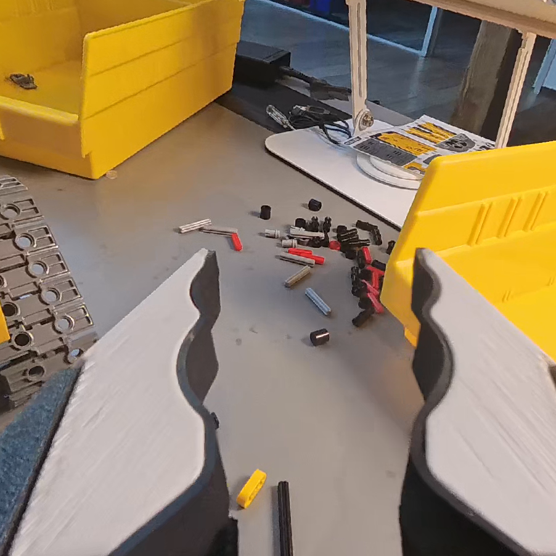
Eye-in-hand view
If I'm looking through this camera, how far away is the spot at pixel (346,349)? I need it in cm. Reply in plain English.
Relative to the camera, the spot at pixel (346,349) sits at a depth of 26.6 cm.
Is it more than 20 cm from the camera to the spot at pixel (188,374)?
No
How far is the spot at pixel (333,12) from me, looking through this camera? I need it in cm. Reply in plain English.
The distance from the camera to the spot at pixel (333,12) is 463.0 cm.
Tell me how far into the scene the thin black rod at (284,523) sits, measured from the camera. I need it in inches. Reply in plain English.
The thin black rod at (284,523) appears at a camera distance of 7.2 in.
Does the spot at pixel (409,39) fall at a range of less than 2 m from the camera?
No
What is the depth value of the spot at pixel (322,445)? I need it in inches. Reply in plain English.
The spot at pixel (322,445) sits 8.5 in from the camera.
